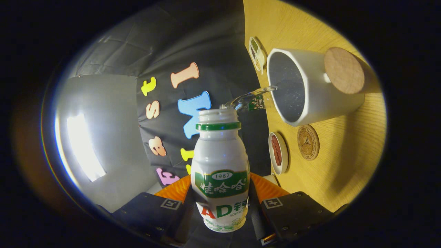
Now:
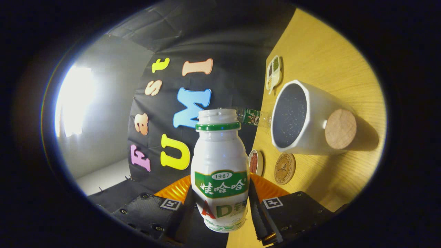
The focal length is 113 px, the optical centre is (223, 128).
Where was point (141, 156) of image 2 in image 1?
[169, 175]
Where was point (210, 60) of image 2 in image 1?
[193, 64]
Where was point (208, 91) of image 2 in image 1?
[205, 93]
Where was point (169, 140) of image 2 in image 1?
[188, 152]
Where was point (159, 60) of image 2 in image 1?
[145, 82]
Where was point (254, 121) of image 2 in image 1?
[259, 104]
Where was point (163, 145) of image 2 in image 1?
[185, 159]
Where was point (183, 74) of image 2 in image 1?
[175, 86]
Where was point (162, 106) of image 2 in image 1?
[169, 124]
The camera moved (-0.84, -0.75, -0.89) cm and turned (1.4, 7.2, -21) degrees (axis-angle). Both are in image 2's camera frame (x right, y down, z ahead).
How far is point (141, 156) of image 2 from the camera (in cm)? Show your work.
In image 1: (169, 175)
Lens distortion: too large to triangulate
Depth ≈ 94.5 cm
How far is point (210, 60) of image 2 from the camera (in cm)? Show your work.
In image 1: (193, 64)
Lens distortion: too large to triangulate
Depth ≈ 78.6 cm
